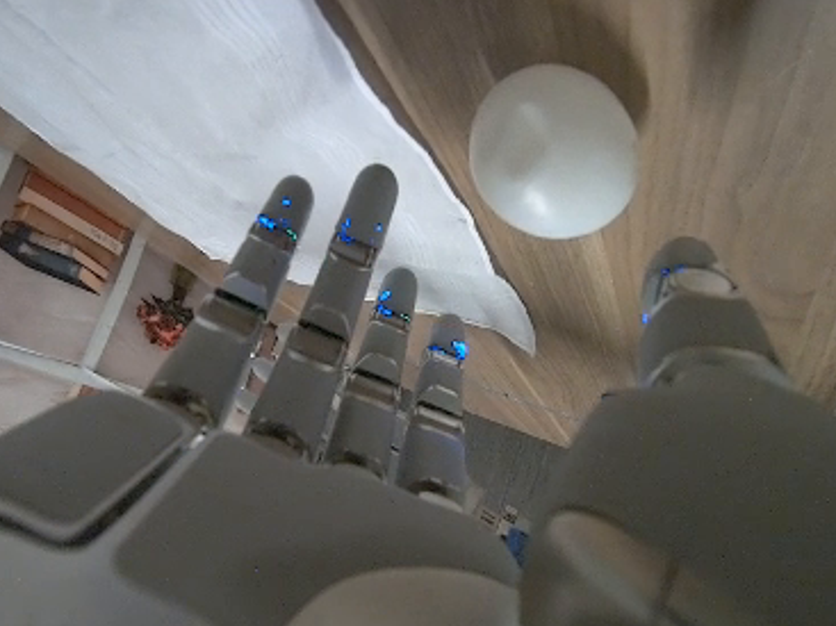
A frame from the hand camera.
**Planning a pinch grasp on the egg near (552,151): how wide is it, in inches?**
roughly 1.8 inches

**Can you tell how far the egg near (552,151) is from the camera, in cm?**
It's roughly 13.4 centimeters from the lens.

